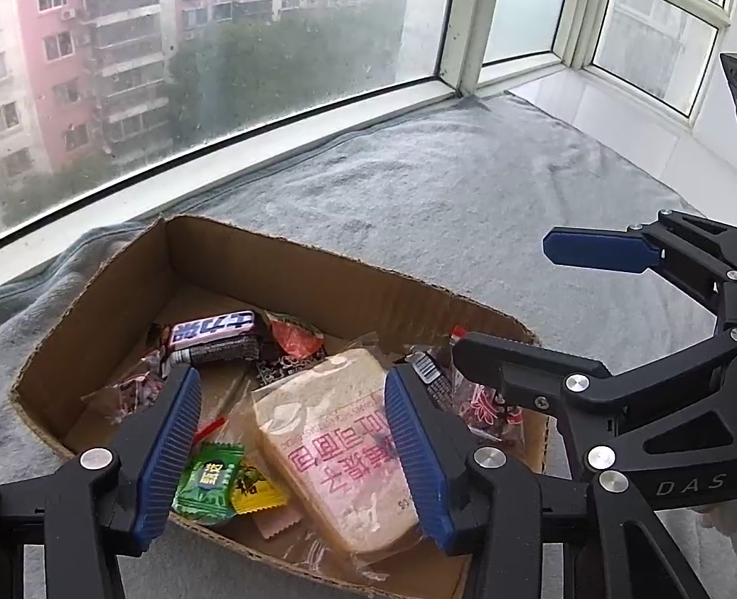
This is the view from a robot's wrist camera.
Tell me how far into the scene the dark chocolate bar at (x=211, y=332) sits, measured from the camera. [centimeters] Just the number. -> 24.9
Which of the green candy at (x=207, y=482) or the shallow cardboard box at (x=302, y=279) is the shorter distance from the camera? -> green candy
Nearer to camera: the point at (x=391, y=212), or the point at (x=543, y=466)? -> point at (x=543, y=466)
